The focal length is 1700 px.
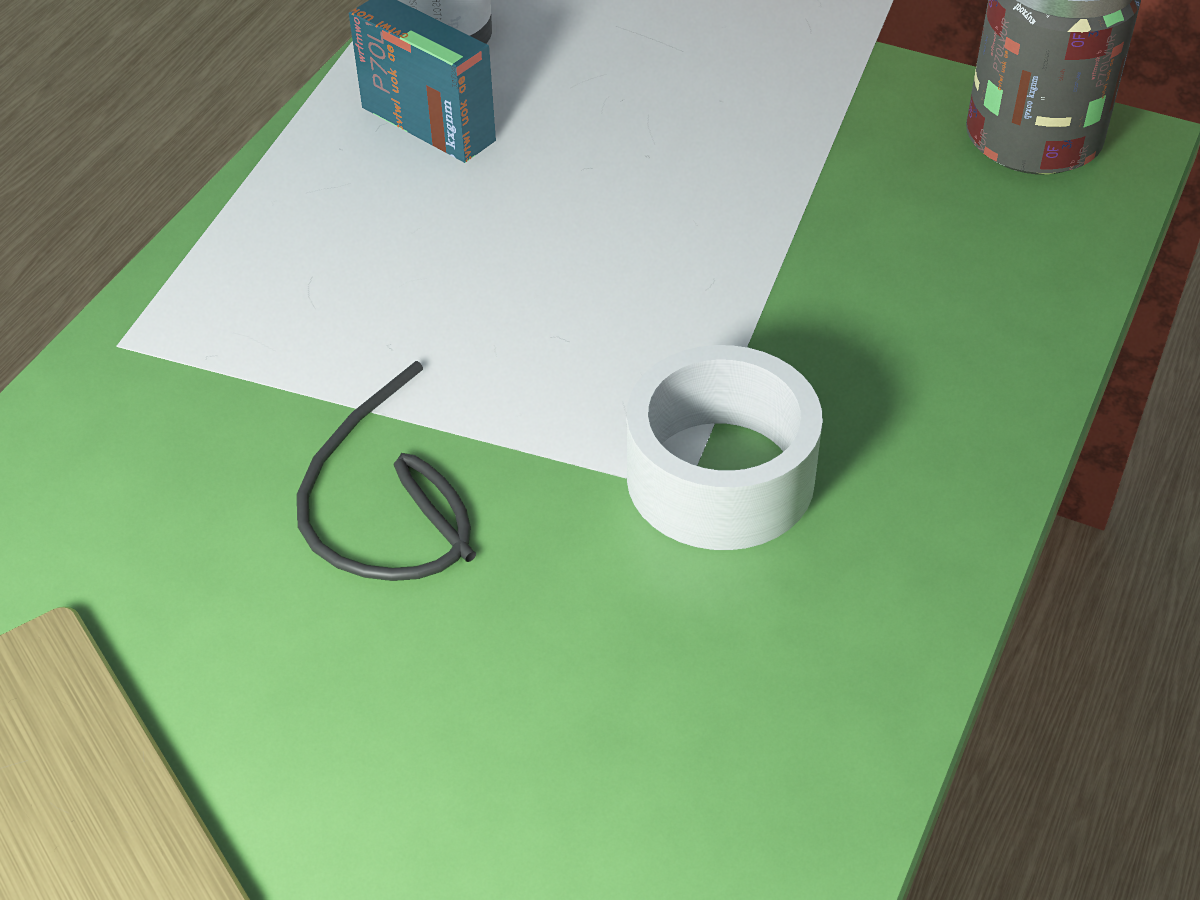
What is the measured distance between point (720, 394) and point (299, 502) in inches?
8.84

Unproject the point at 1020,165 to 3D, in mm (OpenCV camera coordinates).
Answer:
(256, -173, 1035)

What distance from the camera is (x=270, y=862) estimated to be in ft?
2.42

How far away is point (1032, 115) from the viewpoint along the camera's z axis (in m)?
1.01

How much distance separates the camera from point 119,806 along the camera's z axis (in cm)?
74.3

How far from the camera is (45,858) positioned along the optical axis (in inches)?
28.59

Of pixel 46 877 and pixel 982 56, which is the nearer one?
pixel 46 877

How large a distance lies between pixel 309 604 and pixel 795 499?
245 mm

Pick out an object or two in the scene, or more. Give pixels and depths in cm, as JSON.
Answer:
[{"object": "box", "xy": [424, 77], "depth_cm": 103.0}]

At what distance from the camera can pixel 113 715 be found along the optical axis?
77.4cm

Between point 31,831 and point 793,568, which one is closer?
point 31,831

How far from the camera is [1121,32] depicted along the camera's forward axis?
0.97 m

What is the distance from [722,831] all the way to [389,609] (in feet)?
0.65

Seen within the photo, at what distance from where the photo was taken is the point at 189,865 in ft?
2.37

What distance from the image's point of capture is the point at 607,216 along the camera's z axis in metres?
1.02

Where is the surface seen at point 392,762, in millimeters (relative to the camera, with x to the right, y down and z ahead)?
(-94, 142, 770)

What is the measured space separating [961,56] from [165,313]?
84.0cm

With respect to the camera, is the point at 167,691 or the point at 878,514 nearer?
the point at 167,691
